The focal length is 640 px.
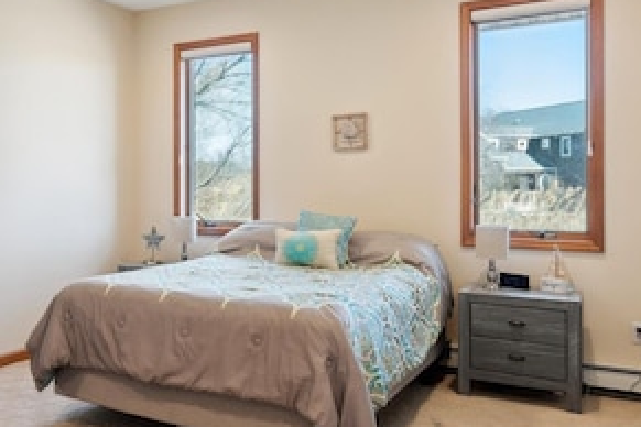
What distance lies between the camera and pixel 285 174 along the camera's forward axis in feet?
16.5

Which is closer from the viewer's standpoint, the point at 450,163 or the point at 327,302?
the point at 327,302

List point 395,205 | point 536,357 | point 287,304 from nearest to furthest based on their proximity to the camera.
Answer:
point 287,304
point 536,357
point 395,205

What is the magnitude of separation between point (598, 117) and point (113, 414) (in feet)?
11.1

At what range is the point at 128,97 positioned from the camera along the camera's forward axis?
17.8 ft

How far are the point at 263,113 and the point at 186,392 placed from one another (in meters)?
2.72

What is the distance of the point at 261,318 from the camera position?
2.73 meters

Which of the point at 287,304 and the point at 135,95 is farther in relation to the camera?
the point at 135,95

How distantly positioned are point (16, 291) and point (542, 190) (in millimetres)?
3648

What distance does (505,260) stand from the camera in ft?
14.6

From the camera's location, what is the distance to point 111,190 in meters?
5.26

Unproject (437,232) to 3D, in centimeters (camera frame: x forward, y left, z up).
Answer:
(461, -75, -12)

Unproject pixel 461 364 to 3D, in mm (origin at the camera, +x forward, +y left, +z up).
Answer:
(4089, -791, -895)

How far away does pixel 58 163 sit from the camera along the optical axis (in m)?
4.64

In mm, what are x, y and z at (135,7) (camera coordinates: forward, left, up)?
(5375, 1650, 1830)

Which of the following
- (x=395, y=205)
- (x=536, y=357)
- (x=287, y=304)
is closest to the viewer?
(x=287, y=304)

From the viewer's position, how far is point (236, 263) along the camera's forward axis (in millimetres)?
4210

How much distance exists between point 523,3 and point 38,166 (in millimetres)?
3512

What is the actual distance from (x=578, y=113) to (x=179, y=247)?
3.09 meters

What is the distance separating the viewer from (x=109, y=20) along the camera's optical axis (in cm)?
517

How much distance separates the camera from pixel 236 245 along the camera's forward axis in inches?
183

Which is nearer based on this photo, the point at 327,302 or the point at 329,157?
the point at 327,302

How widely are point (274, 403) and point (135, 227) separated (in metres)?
3.28
